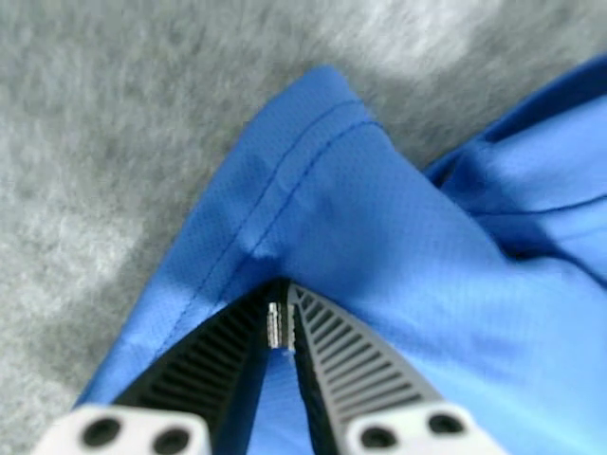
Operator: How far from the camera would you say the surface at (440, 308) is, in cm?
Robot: 11.7 centimetres
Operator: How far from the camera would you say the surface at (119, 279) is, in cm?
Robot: 12.9 centimetres
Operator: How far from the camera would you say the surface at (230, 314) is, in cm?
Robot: 10.6 centimetres
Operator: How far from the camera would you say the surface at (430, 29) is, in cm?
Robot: 10.3 centimetres
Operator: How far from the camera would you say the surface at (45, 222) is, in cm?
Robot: 12.2 centimetres
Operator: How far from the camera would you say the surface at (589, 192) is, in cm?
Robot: 10.8 centimetres
